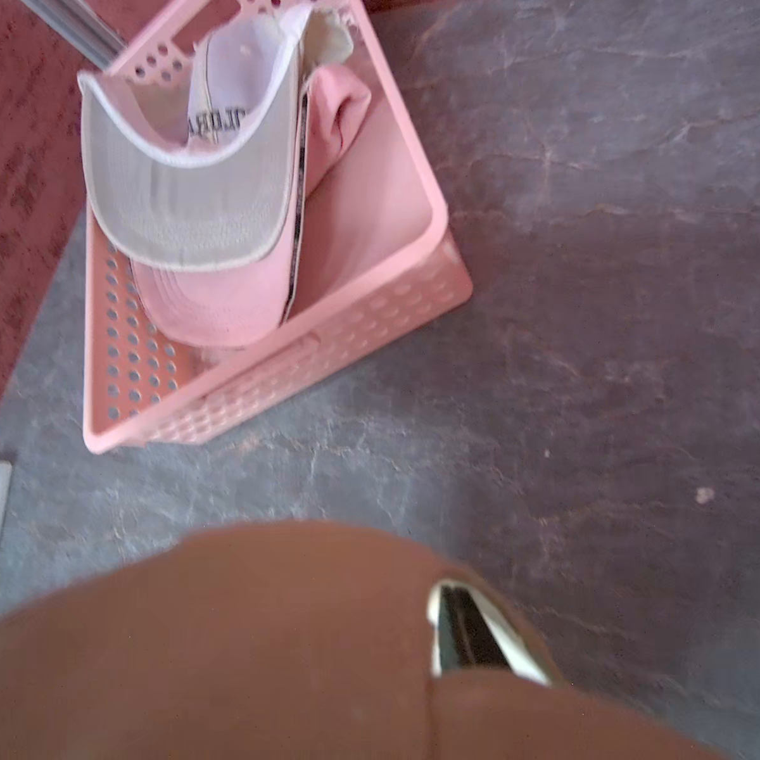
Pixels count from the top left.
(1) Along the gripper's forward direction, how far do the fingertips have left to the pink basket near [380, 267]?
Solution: around 13.2 centimetres
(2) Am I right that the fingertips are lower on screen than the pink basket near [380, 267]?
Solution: yes
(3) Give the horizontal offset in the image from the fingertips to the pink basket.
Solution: 0.3 centimetres left
